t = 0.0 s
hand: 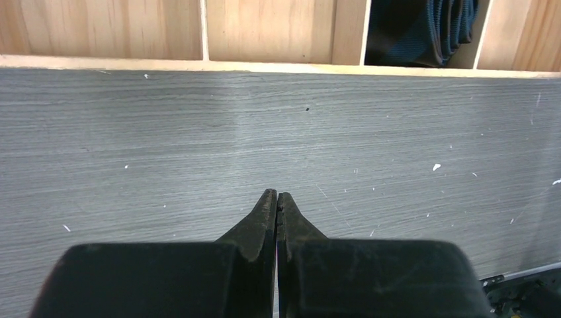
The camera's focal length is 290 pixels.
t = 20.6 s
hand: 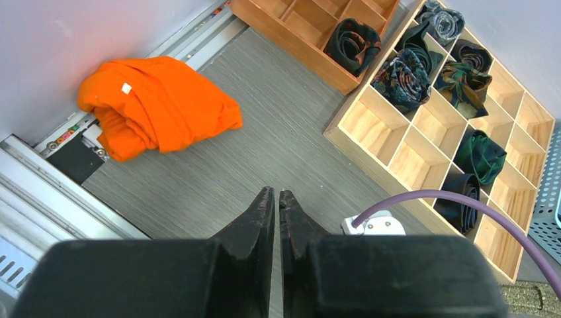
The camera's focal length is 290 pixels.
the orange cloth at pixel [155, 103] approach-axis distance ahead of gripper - 19.9 cm
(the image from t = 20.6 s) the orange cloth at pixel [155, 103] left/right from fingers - 15.3 cm to the left
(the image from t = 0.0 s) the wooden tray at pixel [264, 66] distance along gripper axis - 8.1 cm
